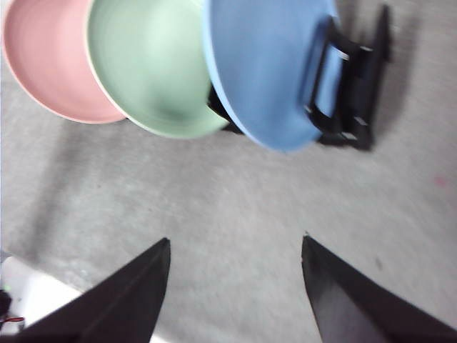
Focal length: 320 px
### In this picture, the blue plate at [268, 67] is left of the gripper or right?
right

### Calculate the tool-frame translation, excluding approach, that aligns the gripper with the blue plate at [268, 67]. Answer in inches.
right by 1.3, up by 2.0

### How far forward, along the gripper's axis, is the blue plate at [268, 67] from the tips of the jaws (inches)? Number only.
9.1

